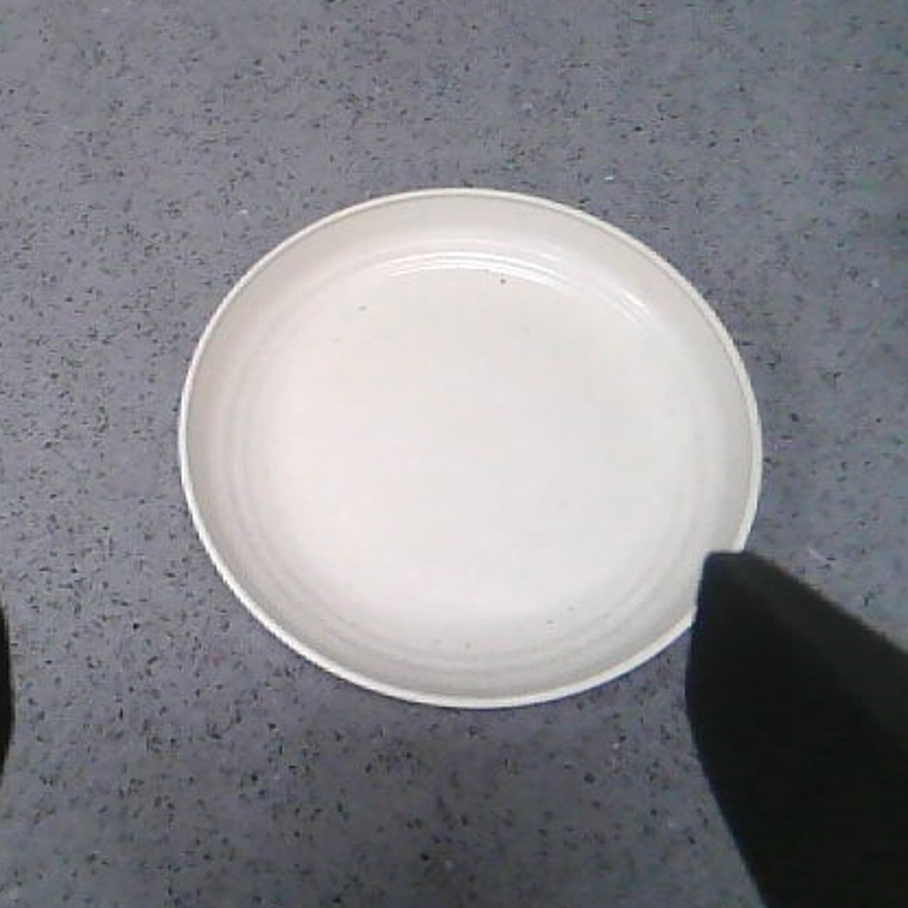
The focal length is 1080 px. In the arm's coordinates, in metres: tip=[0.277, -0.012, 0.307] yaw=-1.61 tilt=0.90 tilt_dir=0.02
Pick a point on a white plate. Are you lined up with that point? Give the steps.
White plate: at (471, 440)
Going straight down, the gripper lands at: (384, 854)
Error right in the picture ≈ 0.034 m
Error up in the picture ≈ 0.134 m
Picture right, in the arm's axes = (cos(yaw), sin(yaw)) = (cos(-1.61), sin(-1.61)) = (-0.039, -0.999)
Picture up, in the arm's axes = (-sin(yaw), cos(yaw)) = (0.999, -0.039)
Move = error right * picture right + error up * picture up = 0.034 * (-0.039, -0.999) + 0.134 * (0.999, -0.039) = (0.133, -0.039) m
Target = tip + move = (0.277, -0.012) + (0.133, -0.039) = (0.410, -0.051) m
Distance to move = sqrt(0.133^2 + (-0.039)^2) = 0.139 m
Lined up (within 0.02 m)? 0.139 >= 0.02, so no
